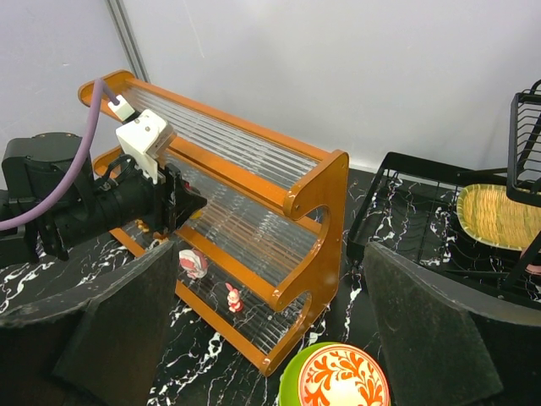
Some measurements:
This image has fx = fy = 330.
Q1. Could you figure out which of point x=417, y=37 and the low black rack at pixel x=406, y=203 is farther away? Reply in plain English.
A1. It would be the low black rack at pixel x=406, y=203.

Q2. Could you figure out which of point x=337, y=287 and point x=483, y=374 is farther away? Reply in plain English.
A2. It would be point x=337, y=287.

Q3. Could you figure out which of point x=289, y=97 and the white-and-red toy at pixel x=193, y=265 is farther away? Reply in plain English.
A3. It would be point x=289, y=97.

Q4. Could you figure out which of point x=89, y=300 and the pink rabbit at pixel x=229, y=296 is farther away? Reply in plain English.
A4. It would be the pink rabbit at pixel x=229, y=296.

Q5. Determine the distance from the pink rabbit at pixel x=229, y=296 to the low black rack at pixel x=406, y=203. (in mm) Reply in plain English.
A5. Close to 440 mm.

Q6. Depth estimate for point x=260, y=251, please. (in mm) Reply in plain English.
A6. Somewhere near 482 mm.

